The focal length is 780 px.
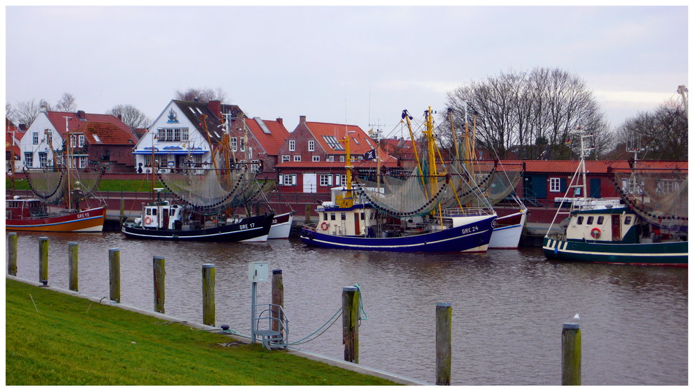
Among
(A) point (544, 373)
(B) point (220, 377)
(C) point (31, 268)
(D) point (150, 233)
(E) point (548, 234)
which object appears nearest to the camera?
(B) point (220, 377)

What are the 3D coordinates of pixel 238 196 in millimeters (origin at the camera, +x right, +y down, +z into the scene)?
(-7057, 90, 51062)

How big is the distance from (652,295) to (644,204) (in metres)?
8.76

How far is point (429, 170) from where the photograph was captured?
46.4 m

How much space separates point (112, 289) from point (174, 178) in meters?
29.5

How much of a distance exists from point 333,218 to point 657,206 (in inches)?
734

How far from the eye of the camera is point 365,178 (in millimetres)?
47406

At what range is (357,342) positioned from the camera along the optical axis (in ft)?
57.4

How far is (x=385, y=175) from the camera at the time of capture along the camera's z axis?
46.4m

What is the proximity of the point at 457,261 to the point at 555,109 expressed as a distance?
101 feet

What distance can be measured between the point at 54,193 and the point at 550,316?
4589 cm

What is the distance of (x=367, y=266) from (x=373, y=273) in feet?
8.44

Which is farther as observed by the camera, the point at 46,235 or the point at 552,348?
the point at 46,235

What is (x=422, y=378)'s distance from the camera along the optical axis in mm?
18125

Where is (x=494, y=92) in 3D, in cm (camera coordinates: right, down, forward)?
(1262, -875, 6694)

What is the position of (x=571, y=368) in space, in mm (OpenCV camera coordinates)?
(3974, 3061, 13867)

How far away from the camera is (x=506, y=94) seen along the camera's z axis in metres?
66.7

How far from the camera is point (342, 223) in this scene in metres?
46.7

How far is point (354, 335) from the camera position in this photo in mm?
17297

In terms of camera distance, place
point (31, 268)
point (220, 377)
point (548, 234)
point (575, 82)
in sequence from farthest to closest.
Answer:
point (575, 82)
point (548, 234)
point (31, 268)
point (220, 377)

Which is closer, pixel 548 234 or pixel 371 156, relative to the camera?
pixel 548 234

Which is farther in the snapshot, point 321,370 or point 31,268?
point 31,268

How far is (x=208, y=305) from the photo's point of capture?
66.8 feet
